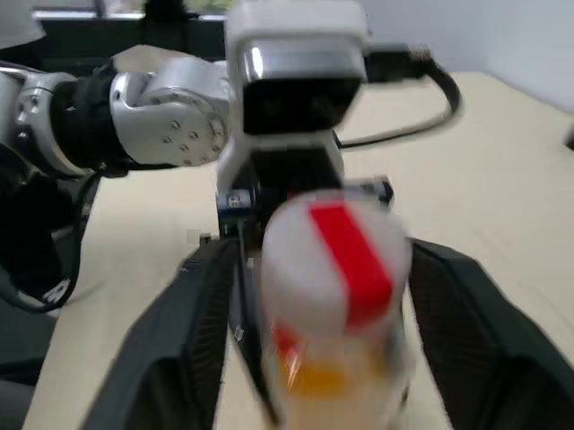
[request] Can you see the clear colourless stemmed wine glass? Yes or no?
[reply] no
